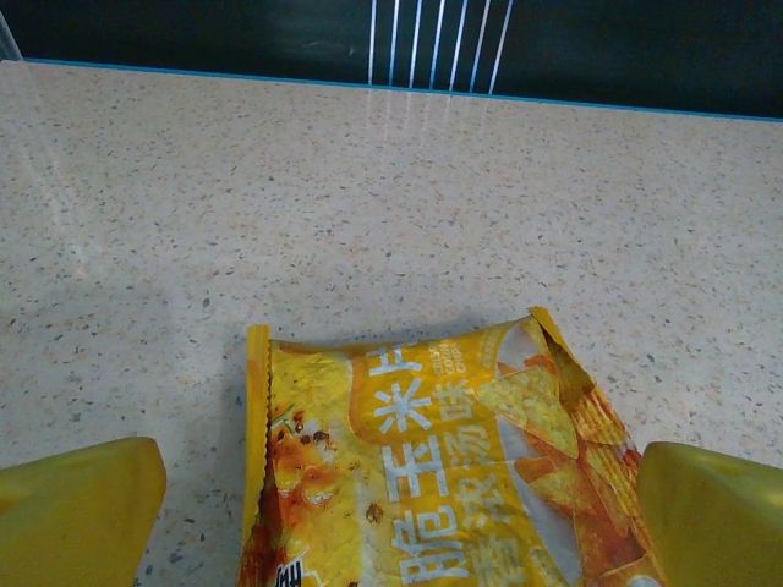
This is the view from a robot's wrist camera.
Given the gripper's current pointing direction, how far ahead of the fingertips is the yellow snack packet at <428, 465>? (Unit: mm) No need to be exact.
~25 mm

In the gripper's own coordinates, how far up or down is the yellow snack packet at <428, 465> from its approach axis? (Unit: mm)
26 mm down

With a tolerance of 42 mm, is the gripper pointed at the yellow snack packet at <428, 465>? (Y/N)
Y

